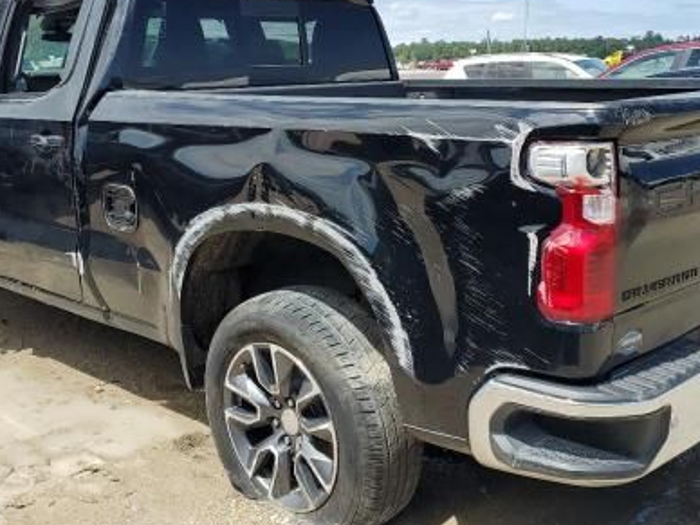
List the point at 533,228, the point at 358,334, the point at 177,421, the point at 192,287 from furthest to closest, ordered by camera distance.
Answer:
the point at 177,421, the point at 192,287, the point at 358,334, the point at 533,228

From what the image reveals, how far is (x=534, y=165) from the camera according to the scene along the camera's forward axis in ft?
7.92

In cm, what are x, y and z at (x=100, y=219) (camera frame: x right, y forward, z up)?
(-104, 380, 18)

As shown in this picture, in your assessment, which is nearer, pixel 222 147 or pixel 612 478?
pixel 612 478

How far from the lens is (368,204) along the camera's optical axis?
9.14 feet

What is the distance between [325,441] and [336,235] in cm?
73

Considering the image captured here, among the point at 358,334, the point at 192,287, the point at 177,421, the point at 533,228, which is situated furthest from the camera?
the point at 177,421

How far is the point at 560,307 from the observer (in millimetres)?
2445

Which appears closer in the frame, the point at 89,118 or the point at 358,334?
the point at 358,334

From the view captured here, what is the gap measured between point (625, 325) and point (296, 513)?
1.37 meters

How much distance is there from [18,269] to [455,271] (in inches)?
104

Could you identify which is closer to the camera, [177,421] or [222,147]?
[222,147]

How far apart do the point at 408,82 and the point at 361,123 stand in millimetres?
2398

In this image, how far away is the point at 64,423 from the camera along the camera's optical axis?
4216 mm

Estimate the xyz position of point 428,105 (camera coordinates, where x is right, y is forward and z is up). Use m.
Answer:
(0.23, 2.65, 0.46)

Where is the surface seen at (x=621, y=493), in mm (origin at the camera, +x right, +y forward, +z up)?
(1035, 3590, -877)

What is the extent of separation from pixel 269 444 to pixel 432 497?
2.22 feet

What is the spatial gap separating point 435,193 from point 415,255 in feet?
0.65

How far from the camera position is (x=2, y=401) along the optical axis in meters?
4.46

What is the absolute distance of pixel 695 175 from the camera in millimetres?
2683

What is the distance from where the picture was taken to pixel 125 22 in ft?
12.7

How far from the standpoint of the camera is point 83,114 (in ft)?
12.4

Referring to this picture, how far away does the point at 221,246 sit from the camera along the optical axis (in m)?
3.40
